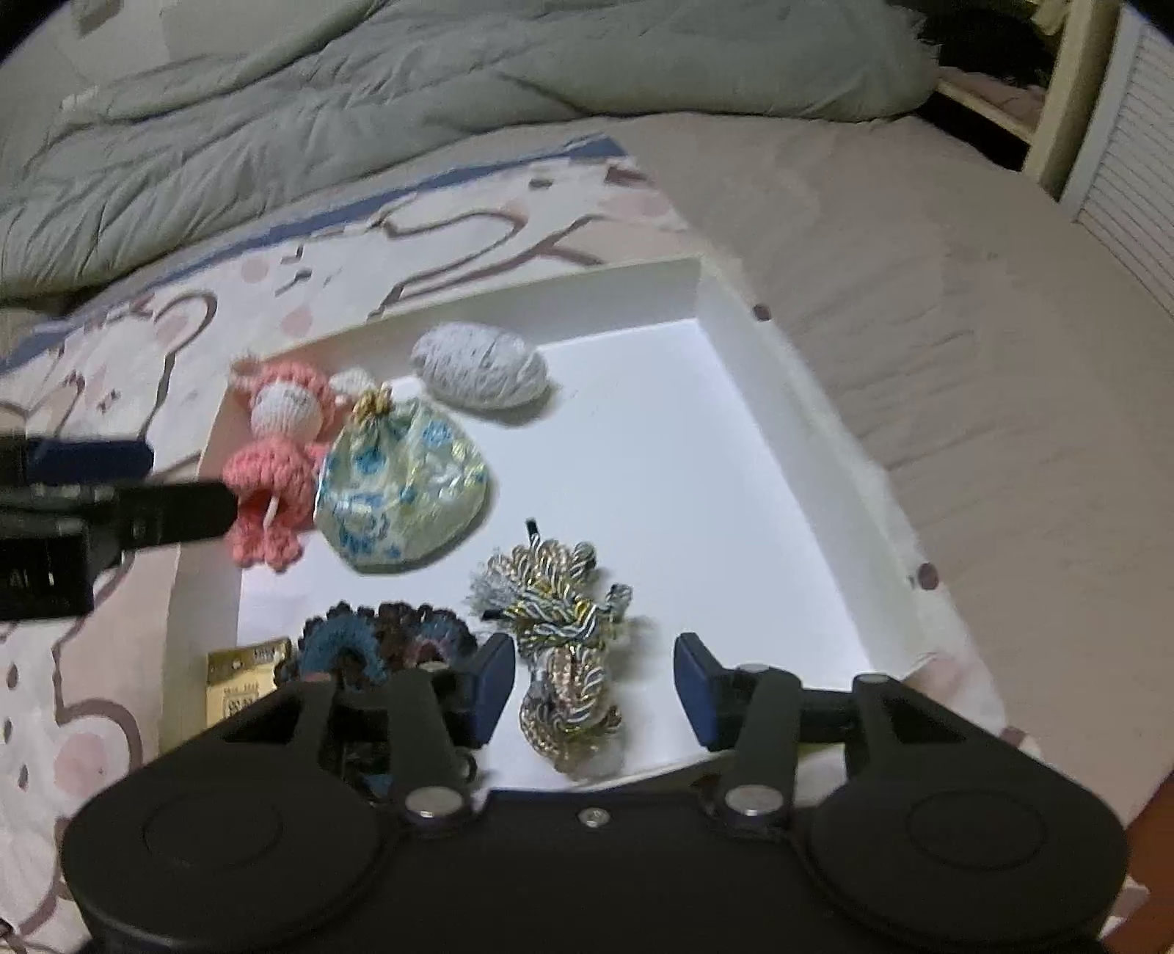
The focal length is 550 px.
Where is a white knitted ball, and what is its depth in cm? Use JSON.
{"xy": [475, 365], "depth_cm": 28.3}
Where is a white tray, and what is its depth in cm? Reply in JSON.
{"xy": [674, 448], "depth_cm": 29.3}
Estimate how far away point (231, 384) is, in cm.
27.9
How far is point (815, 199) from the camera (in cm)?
49.1
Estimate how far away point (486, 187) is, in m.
0.46
